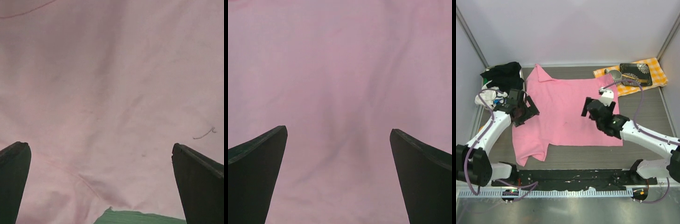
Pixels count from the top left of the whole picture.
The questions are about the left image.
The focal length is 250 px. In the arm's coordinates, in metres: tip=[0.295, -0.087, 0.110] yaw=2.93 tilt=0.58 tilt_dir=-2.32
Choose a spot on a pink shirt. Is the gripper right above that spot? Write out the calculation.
Pink shirt: at (112, 77)
Going straight down, the gripper lands at: (68, 99)
Offset right in the picture: about 0.042 m
Offset up in the picture: about 0.017 m
Picture right, in the arm's axes = (cos(yaw), sin(yaw)) = (cos(2.93), sin(2.93)) = (-0.978, 0.210)
Picture up, in the arm's axes = (-sin(yaw), cos(yaw)) = (-0.210, -0.978)
Move = offset right * picture right + offset up * picture up = 0.042 * (-0.978, 0.210) + 0.017 * (-0.210, -0.978) = (-0.045, -0.008) m
New position = tip + move = (0.295, -0.087) + (-0.045, -0.008) = (0.250, -0.095) m
Distance to move = sqrt((-0.045)^2 + (-0.008)^2) = 0.046 m
Lined up (within 0.02 m)? 0.046 >= 0.02, so no
